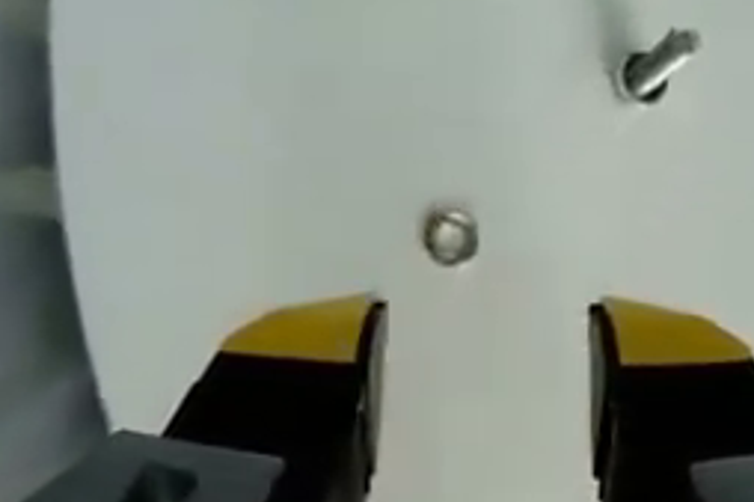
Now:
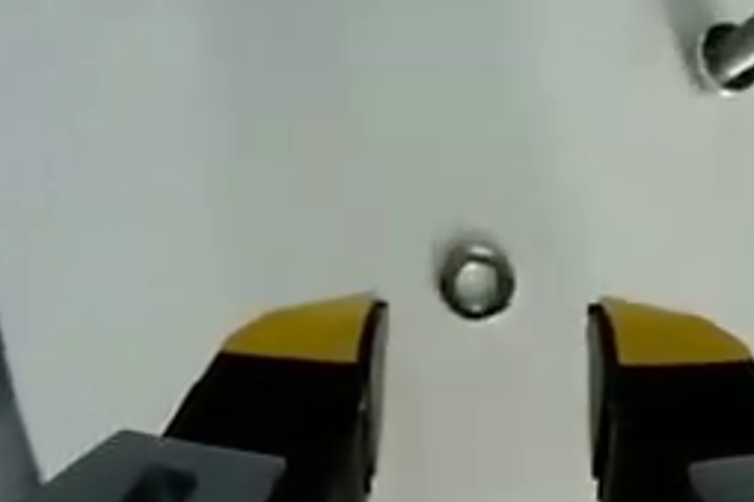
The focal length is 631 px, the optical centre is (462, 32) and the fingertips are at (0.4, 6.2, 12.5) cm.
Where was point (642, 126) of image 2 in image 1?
[579, 139]
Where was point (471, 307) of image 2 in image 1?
[447, 255]
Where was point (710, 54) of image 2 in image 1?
[628, 76]
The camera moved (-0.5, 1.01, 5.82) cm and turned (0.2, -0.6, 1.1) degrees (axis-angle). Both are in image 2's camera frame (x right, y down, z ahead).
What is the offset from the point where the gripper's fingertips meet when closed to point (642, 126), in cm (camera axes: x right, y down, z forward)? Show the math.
Match in image 1: (579, 139)
Lens distortion: too large to triangulate
Estimated depth ≈ 16.4 cm
Right of the camera ≈ 4.9 cm
Down from the camera ≈ 2.5 cm
From the fingertips = (right, down, depth) - fingertips = (4.9, 2.5, 16.4) - (0.4, 6.2, 12.5) = (4.5, -3.7, 3.9) cm
Is that point where the fingertips would close? no
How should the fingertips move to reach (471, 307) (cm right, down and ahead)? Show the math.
Match in image 1: (447, 255)
Lens distortion: too large to triangulate
Estimated depth ≈ 15.1 cm
Right of the camera ≈ 0.2 cm
Down from the camera ≈ 7.0 cm
From the fingertips = (right, down, depth) - fingertips = (0.2, 7.0, 15.1) - (0.4, 6.2, 12.5) = (-0.2, 0.8, 2.6) cm
Is that point where the fingertips would close? no
